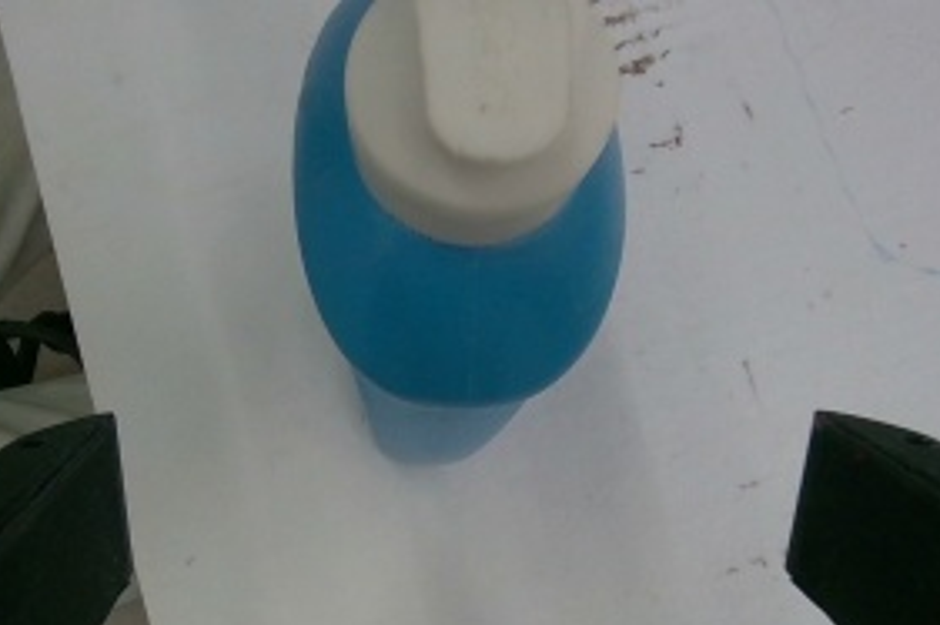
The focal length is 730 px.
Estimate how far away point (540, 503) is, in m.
0.267
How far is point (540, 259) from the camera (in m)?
0.101
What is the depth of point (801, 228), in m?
0.281
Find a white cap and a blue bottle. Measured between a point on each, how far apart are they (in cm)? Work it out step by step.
White cap: pixel (483, 75), depth ≈ 7.7 cm
Blue bottle: pixel (456, 162), depth ≈ 7.8 cm
Gap across the image ≈ 0.9 cm
Depth gap = 7.8 - 7.7 = 0.1 cm
Straight-line distance = sqrt(gap across the image^2 + depth gap^2) = sqrt(0.9^2 + 0.1^2) = 0.9 cm
